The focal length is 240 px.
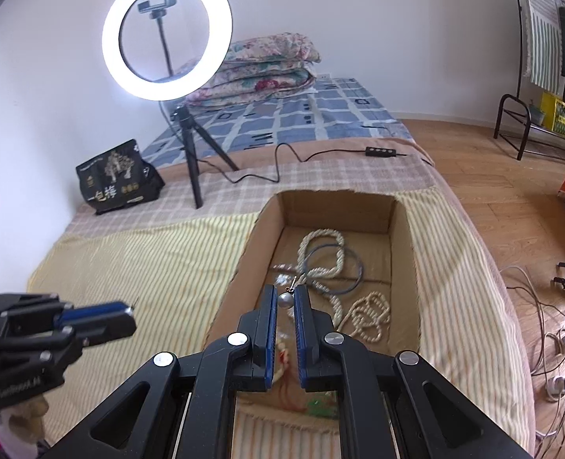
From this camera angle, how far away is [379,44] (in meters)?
1.11

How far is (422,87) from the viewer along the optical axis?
1.26 meters

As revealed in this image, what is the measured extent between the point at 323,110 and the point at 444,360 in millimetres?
839

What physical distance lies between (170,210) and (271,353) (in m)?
0.46

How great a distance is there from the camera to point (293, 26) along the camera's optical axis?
1109 millimetres

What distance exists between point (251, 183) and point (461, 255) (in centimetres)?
38.9

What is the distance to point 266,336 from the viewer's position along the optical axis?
3.12 inches

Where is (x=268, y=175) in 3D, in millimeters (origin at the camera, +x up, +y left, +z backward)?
(109, 29, -484)

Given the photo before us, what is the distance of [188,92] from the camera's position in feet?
1.16

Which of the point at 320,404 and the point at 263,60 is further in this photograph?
the point at 263,60

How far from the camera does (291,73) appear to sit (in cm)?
95.4

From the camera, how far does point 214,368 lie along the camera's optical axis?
6.3 centimetres

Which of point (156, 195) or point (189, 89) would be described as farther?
point (156, 195)

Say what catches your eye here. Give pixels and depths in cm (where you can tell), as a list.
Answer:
- small pearl bracelet (370, 316)
- dark bangle (353, 278)
- open cardboard box (251, 239): 26.9 cm
- lit ring light (168, 35)
- long pearl necklace (321, 243)
- black bag (117, 180): 47.5 cm

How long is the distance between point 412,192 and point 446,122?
1578 mm

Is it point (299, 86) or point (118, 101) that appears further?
point (299, 86)

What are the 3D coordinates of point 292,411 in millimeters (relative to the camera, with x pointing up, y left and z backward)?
(-171, -9, -181)

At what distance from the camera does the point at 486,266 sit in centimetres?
24.2
